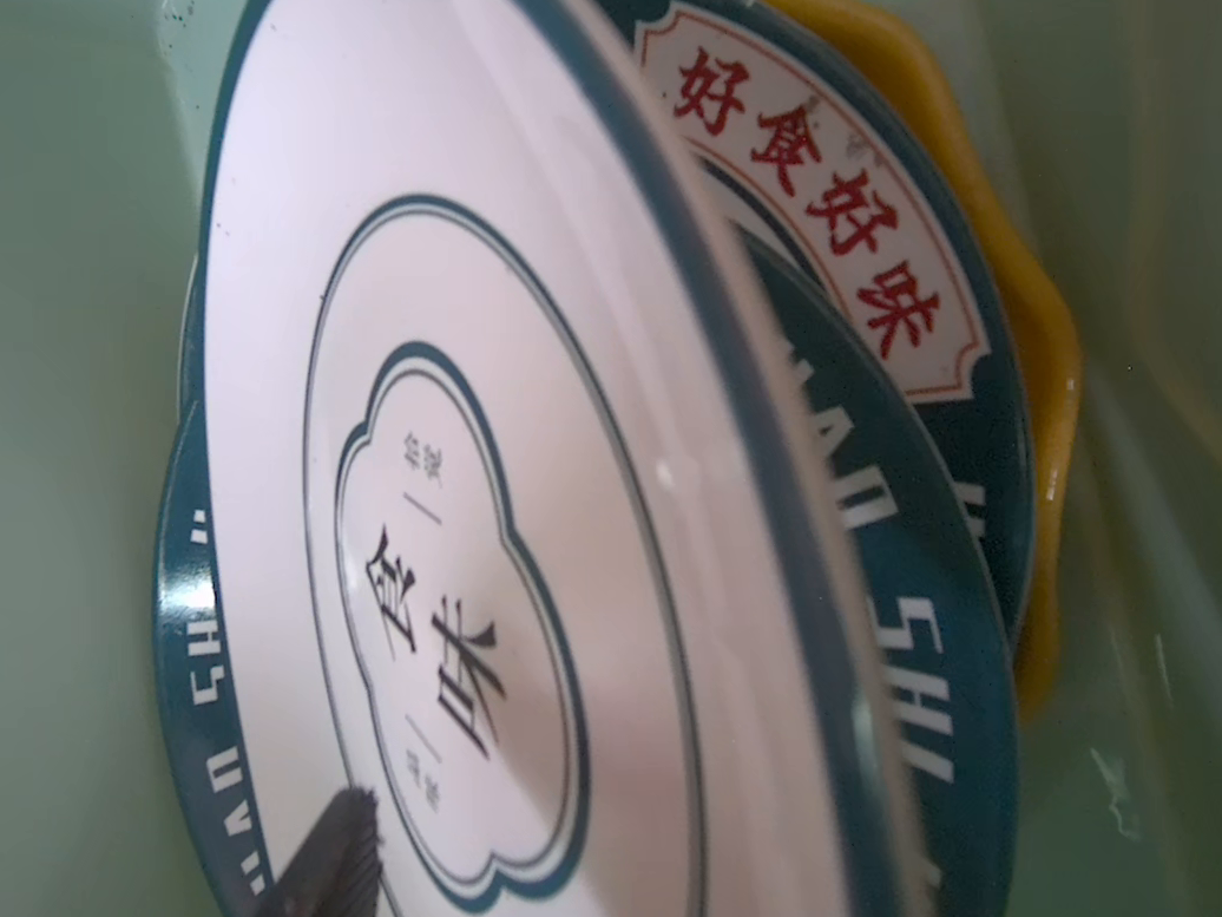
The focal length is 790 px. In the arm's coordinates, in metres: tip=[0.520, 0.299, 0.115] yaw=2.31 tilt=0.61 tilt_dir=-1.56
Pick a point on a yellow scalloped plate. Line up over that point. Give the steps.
Yellow scalloped plate: pixel (1040, 386)
Spot straight below the gripper: (527, 829)
Offset right in the image ≈ 0.056 m
Offset up in the image ≈ 0.046 m
Image right, in the arm's axes = (cos(yaw), sin(yaw)) = (cos(2.31), sin(2.31)) = (-0.674, 0.739)
Image up, in the arm's axes = (-sin(yaw), cos(yaw)) = (-0.739, -0.674)
Move = offset right · image right + offset up · image up = 0.056 · (-0.674, 0.739) + 0.046 · (-0.739, -0.674) = (-0.072, 0.010) m
Goal = tip + move = (0.520, 0.299) + (-0.072, 0.010) = (0.448, 0.309) m
Length of the move = √((-0.072)² + 0.010²) = 0.073 m
Lined up before moving (within 0.02 m)? 0.073 ≥ 0.02, so no
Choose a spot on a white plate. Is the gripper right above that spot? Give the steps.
White plate: pixel (457, 436)
Spot straight below the gripper: (527, 829)
Offset right in the image ≈ -0.012 m
Offset up in the image ≈ 0.042 m
Image right, in the arm's axes = (cos(yaw), sin(yaw)) = (cos(2.31), sin(2.31)) = (-0.674, 0.739)
Image up, in the arm's axes = (-sin(yaw), cos(yaw)) = (-0.739, -0.674)
Move = offset right · image right + offset up · image up = -0.012 · (-0.674, 0.739) + 0.042 · (-0.739, -0.674) = (-0.023, -0.037) m
Goal = tip + move = (0.520, 0.299) + (-0.023, -0.037) = (0.497, 0.262) m
Length of the move = √((-0.023)² + (-0.037)²) = 0.044 m
Lined up (within 0.02 m)? 0.044 ≥ 0.02, so no
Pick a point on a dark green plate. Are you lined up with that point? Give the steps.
Dark green plate: pixel (838, 215)
Spot straight below the gripper: (527, 829)
Offset right in the image ≈ 0.027 m
Offset up in the image ≈ 0.071 m
Image right, in the arm's axes = (cos(yaw), sin(yaw)) = (cos(2.31), sin(2.31)) = (-0.674, 0.739)
Image up, in the arm's axes = (-sin(yaw), cos(yaw)) = (-0.739, -0.674)
Move = offset right · image right + offset up · image up = 0.027 · (-0.674, 0.739) + 0.071 · (-0.739, -0.674) = (-0.071, -0.028) m
Goal = tip + move = (0.520, 0.299) + (-0.071, -0.028) = (0.449, 0.271) m
Length of the move = √((-0.071)² + (-0.028)²) = 0.076 m
Lined up (within 0.02 m)? 0.076 ≥ 0.02, so no
